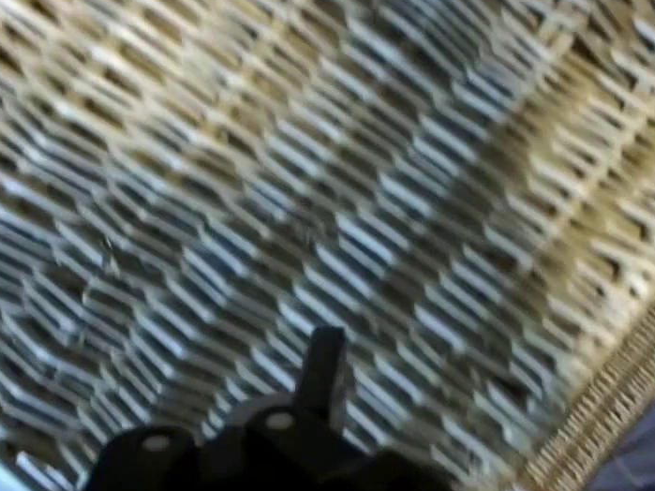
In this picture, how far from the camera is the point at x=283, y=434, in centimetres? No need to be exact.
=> 11 centimeters
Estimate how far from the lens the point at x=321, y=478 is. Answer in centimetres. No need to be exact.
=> 9 centimeters
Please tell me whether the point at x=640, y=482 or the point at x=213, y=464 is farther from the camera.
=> the point at x=640, y=482
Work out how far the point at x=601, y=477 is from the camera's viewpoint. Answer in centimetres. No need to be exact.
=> 84 centimeters
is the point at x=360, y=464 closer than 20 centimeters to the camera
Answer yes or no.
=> yes
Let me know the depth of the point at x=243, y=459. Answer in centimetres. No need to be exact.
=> 11 centimeters
